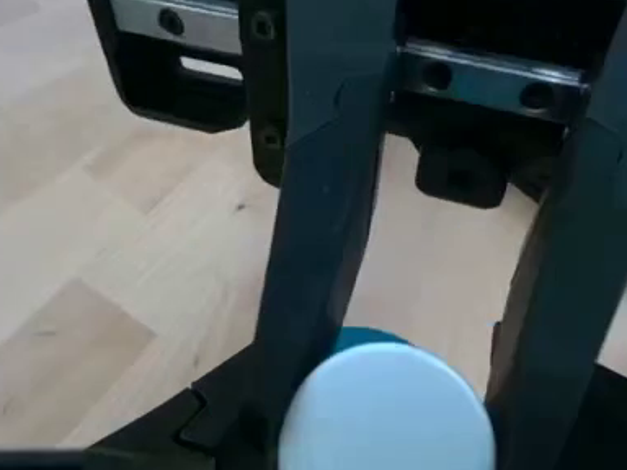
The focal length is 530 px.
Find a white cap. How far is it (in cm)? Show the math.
Position in the image: (389, 436)
Opposite edges: (281, 430), (492, 430)
Apparent span = 492 - 281 = 211 px
Actual span: about 2.2 cm
Depth = focal length * actual span / apparent span = 530 * 2.2 / 211 = 5.5 cm
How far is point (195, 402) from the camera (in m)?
0.07
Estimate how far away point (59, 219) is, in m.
0.26
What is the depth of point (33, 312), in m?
0.23
